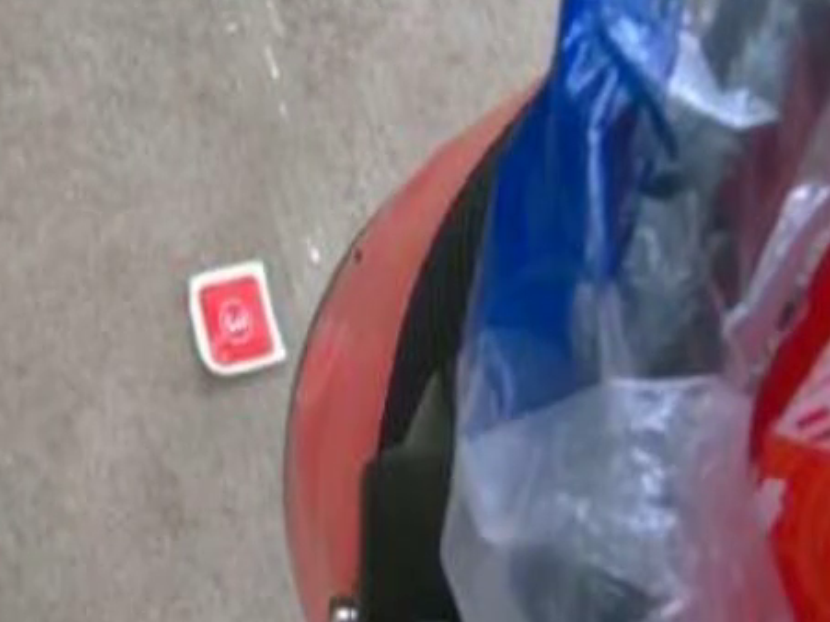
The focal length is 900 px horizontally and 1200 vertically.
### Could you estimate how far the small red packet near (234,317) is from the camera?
Depth: 52.7 cm.

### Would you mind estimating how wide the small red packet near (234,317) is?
Around 4.8 cm, I'd say.

